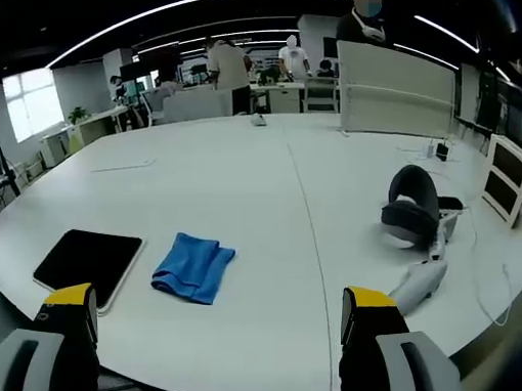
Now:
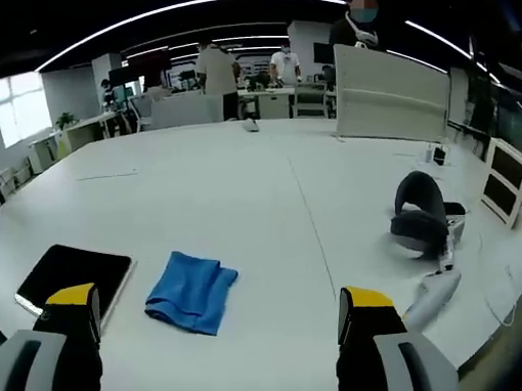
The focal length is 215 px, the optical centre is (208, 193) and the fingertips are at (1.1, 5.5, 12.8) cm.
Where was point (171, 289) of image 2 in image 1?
[175, 264]
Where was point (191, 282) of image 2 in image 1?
[193, 258]
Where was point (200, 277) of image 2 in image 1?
[201, 255]
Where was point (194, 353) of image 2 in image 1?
[192, 320]
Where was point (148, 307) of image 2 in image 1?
[154, 279]
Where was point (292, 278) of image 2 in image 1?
[284, 259]
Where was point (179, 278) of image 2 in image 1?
[183, 256]
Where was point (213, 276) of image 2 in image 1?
[213, 254]
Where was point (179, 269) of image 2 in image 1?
[183, 248]
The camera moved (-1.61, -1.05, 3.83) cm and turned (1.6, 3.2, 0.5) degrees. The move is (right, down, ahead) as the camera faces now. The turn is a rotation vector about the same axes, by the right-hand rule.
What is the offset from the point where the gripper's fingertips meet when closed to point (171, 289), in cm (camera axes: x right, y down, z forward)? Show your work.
Match in image 1: (175, 264)
Lens distortion: too large to triangulate
Depth by eye ≈ 24.2 cm
Right of the camera ≈ -4.5 cm
Down from the camera ≈ 11.6 cm
Offset = (right, down, depth) − fingertips = (-4.5, 11.6, 24.2) − (1.1, 5.5, 12.8) = (-5.6, 6.1, 11.4) cm
Would the fingertips close on that exact spot? no
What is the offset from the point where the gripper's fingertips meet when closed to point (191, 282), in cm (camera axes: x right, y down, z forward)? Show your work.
Match in image 1: (193, 258)
Lens distortion: too large to triangulate
Depth by eye ≈ 25.6 cm
Right of the camera ≈ -2.1 cm
Down from the camera ≈ 11.2 cm
Offset = (right, down, depth) − fingertips = (-2.1, 11.2, 25.6) − (1.1, 5.5, 12.8) = (-3.2, 5.7, 12.8) cm
Would the fingertips close on that exact spot? no
